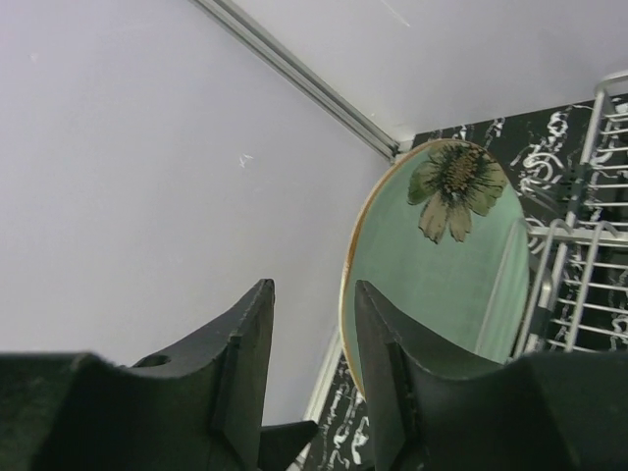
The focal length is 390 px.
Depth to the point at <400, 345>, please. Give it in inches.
3.3
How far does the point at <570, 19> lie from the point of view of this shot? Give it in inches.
17.0
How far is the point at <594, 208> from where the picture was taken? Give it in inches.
18.6
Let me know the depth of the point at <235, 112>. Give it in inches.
24.9
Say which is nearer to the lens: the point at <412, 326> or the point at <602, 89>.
point at <412, 326>
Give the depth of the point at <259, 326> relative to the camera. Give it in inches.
4.3
